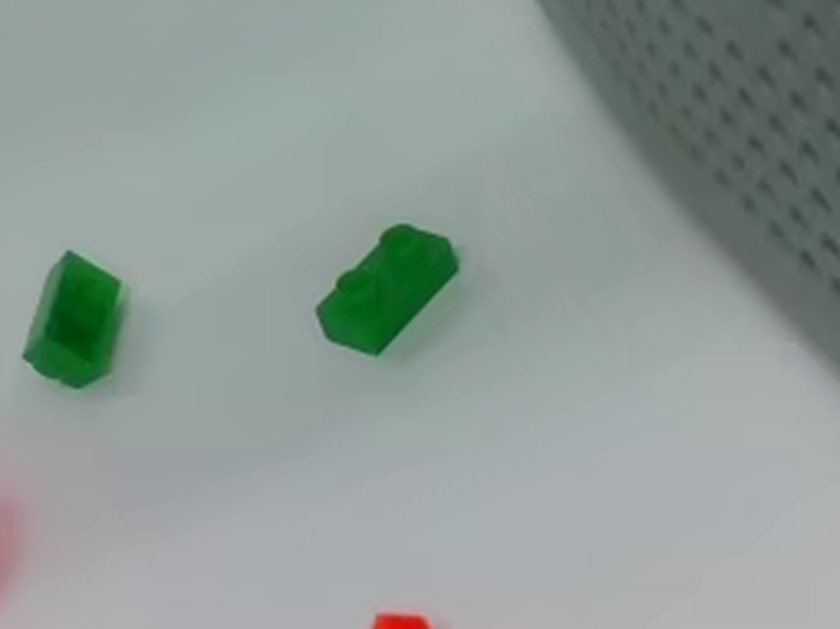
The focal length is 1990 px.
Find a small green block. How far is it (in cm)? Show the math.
Location: (396, 278)
Edge pixels: (337, 341), (436, 236)
Size in the image = √((436 - 337)² + (341 - 236)²) = 144 px
Real size ≈ 3.3 cm
Distance = focal length × real size / size in the image = 1990 × 3.3 / 144 = 45.6 cm
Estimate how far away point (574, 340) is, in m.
0.42
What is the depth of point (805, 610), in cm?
34.9
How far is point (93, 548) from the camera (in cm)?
42.4
